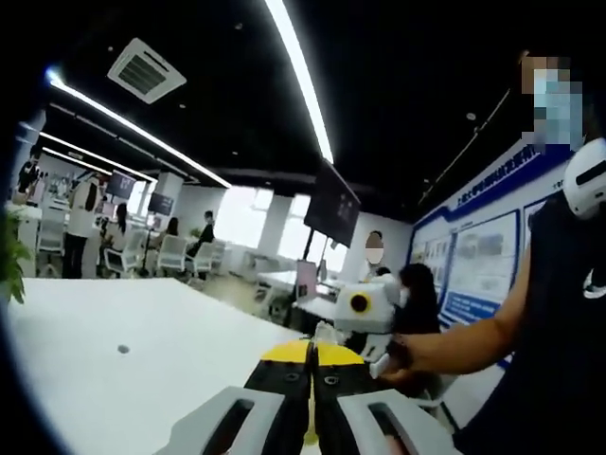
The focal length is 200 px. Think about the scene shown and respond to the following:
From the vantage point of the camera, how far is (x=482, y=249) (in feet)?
4.739

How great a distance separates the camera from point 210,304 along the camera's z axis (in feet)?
3.019

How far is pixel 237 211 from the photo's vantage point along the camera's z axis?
210.81 inches

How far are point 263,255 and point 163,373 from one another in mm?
4791

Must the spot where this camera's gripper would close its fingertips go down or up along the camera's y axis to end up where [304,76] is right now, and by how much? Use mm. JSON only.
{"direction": "up", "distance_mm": 1461}

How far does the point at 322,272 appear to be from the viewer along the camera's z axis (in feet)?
7.418

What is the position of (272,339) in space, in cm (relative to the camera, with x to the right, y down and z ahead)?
(-17.1, 38.6, 76.3)

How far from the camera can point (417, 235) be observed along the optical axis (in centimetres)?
391.8

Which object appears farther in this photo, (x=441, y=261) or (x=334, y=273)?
(x=334, y=273)

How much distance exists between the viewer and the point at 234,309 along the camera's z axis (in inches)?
38.36

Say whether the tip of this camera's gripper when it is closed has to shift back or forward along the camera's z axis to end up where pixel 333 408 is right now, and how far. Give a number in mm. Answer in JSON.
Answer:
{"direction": "back", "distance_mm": 74}

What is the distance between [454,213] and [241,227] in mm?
4926

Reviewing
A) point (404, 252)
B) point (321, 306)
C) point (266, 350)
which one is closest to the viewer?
point (266, 350)

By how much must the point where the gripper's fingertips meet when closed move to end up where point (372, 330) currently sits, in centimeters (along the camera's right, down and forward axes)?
(7.5, 5.1, 10.0)

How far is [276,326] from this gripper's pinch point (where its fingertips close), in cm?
87.8

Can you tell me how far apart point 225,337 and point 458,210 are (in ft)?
9.397

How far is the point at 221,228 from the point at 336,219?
501.8cm

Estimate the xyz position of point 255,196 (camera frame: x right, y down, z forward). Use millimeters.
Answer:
(-1646, -1424, 5395)

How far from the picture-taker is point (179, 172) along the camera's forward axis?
15.880 ft

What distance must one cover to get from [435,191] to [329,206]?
2.873 metres

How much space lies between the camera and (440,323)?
1861 mm

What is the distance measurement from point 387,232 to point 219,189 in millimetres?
5015

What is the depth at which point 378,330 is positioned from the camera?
221 mm

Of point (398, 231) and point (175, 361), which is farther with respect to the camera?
point (398, 231)

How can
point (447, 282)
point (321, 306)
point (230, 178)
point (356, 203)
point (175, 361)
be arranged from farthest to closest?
1. point (230, 178)
2. point (447, 282)
3. point (356, 203)
4. point (321, 306)
5. point (175, 361)

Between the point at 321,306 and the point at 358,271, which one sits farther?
the point at 358,271

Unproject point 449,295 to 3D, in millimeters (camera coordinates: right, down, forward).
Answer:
(1586, 561, 1905)
